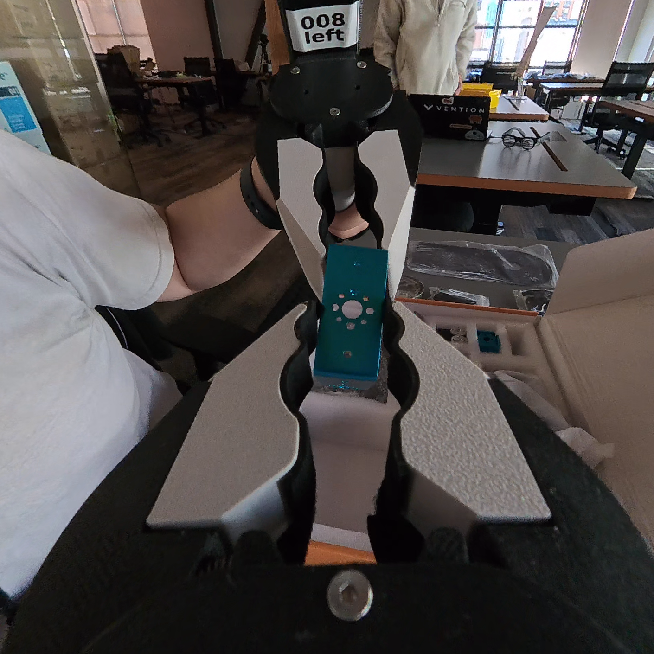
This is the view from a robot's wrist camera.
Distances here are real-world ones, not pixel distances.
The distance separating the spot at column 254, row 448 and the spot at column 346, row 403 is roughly 12 inches.
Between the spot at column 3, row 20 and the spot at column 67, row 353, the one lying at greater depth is the spot at column 3, row 20.
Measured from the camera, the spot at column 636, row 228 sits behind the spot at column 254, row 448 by 101 inches.
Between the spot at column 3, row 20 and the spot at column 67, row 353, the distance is 110 inches.
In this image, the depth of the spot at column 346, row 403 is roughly 15 inches.
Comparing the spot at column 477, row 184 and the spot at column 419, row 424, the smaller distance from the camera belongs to the spot at column 419, row 424.
